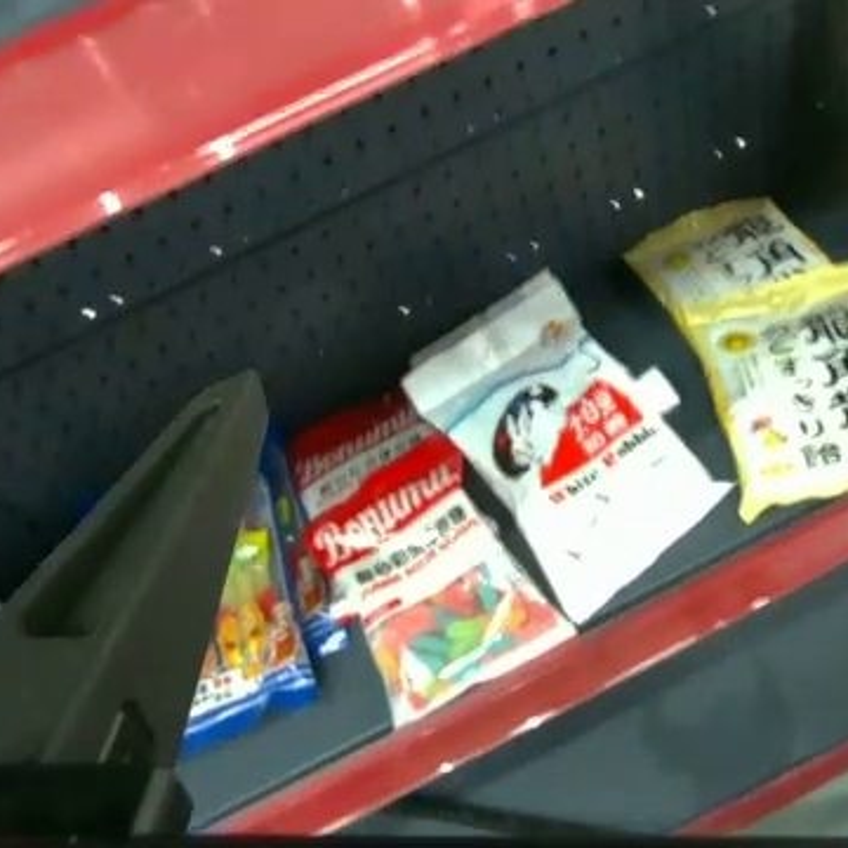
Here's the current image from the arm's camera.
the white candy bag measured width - 12.4 cm
